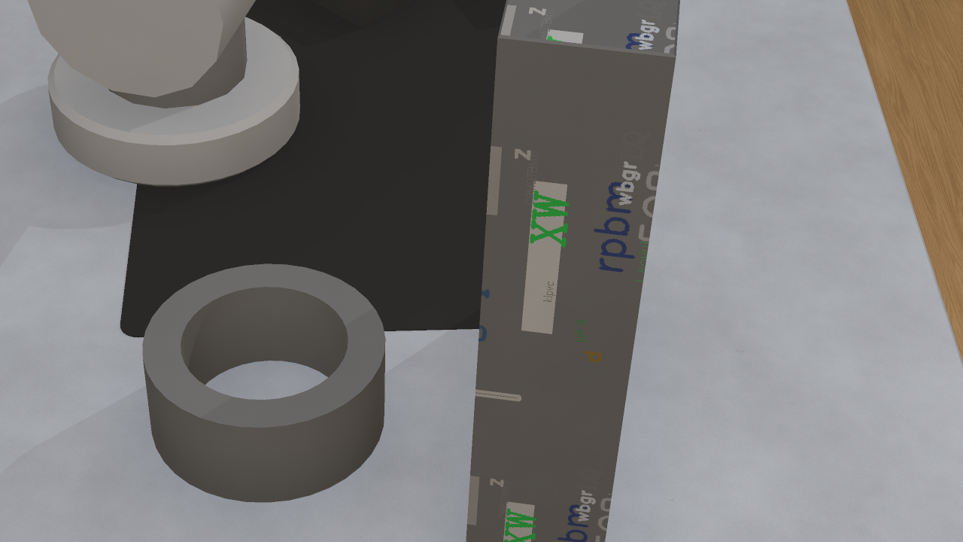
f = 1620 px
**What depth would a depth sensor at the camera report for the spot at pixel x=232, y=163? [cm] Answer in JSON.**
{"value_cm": 90.1}

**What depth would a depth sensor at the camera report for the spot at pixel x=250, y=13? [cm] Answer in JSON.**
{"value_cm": 104.5}

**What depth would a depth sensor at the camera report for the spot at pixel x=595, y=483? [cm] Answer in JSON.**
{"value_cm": 63.7}

